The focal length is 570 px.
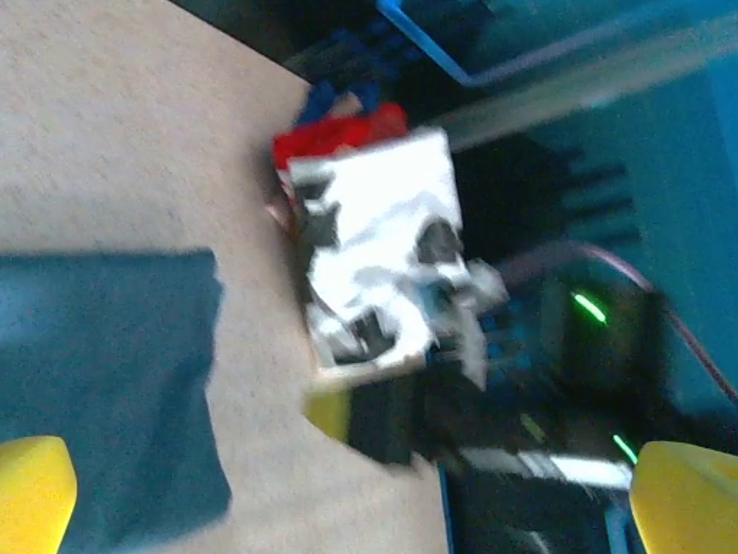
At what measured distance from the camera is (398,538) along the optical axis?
67.1 centimetres

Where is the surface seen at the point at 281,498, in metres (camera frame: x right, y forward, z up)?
(-0.082, 0.526, -0.206)

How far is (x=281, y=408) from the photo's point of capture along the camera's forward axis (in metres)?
0.548

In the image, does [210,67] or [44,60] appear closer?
[44,60]

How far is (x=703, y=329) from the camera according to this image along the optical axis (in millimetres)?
654

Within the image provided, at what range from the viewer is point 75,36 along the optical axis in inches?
16.88

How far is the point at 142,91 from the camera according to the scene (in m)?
0.475

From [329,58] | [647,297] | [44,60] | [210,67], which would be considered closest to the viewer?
[647,297]

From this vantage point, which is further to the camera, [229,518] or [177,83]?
[177,83]

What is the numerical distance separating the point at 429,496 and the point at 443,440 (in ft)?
1.509

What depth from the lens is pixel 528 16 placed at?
0.623 metres

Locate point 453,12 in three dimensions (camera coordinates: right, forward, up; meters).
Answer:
(0.091, 0.601, 0.285)

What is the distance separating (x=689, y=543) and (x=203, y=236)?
1.544ft

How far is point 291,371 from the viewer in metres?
0.570

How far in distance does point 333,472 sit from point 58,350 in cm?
34.3

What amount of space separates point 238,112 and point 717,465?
562 millimetres

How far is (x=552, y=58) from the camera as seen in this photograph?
28.02 inches

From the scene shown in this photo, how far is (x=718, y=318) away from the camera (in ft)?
2.123

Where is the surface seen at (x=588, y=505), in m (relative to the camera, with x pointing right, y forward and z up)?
(0.265, 0.696, -0.276)

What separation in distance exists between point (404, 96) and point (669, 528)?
73.3cm

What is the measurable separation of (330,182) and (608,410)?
0.989 ft

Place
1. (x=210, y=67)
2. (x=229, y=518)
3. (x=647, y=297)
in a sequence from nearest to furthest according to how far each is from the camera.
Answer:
(x=647, y=297), (x=229, y=518), (x=210, y=67)

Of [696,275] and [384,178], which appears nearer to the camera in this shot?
[384,178]
